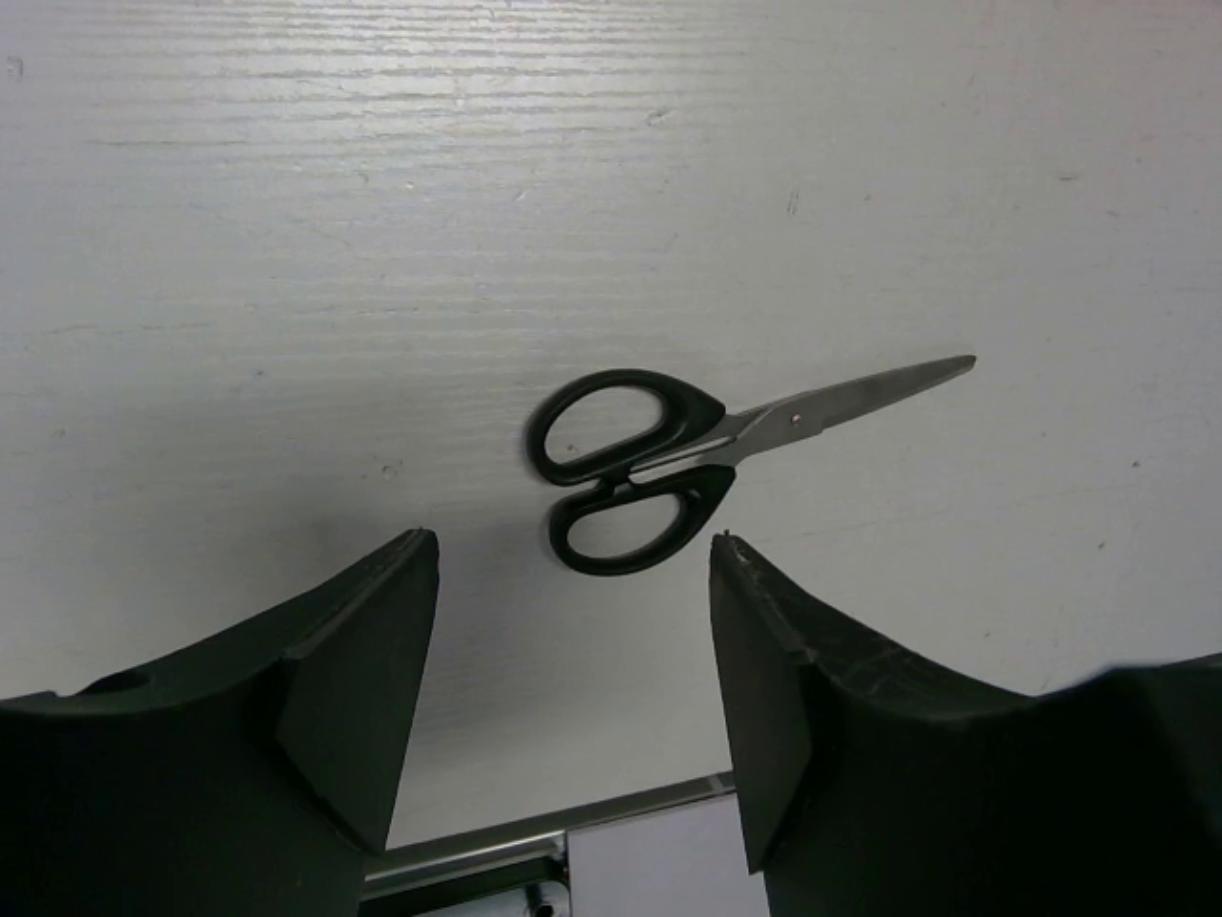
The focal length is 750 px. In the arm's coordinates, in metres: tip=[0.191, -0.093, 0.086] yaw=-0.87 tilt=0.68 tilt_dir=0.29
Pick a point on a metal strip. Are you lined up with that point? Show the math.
Metal strip: pixel (554, 831)
Spot straight below the gripper: (498, 454)
Error right in the image ~ 0.016 m
Error up in the image ~ -0.141 m
Image right, in the arm's axes = (cos(yaw), sin(yaw)) = (cos(-0.87), sin(-0.87)) = (0.645, -0.764)
Image up, in the arm's axes = (-sin(yaw), cos(yaw)) = (0.764, 0.645)
Move = error right * image right + error up * image up = 0.016 * (0.645, -0.764) + (-0.141) * (0.764, 0.645) = (-0.097, -0.103) m
Target = tip + move = (0.191, -0.093) + (-0.097, -0.103) = (0.094, -0.196) m
Length of the move = sqrt((-0.097)**2 + (-0.103)**2) = 0.141 m
Lined up (within 0.02 m)? 0.141 >= 0.02, so no
